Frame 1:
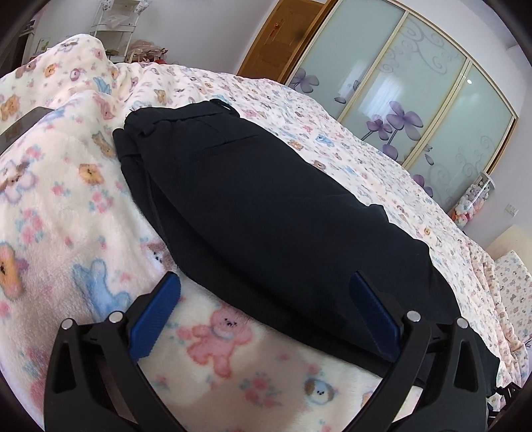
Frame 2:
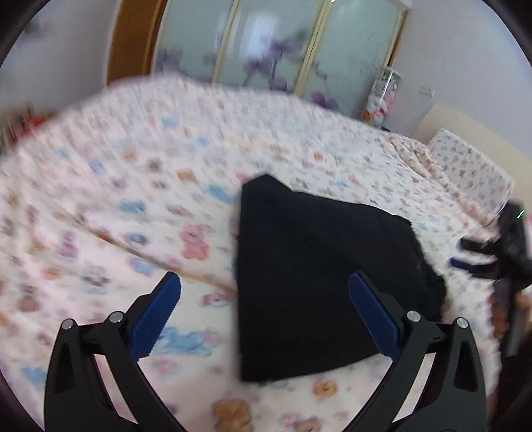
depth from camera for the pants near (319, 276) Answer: 22 centimetres
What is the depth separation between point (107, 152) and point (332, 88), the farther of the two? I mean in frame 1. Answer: 166 centimetres
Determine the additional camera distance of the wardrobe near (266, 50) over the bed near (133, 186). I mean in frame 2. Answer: 124 centimetres
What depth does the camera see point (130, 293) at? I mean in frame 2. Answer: 16 centimetres
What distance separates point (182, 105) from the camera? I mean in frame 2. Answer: 61 centimetres
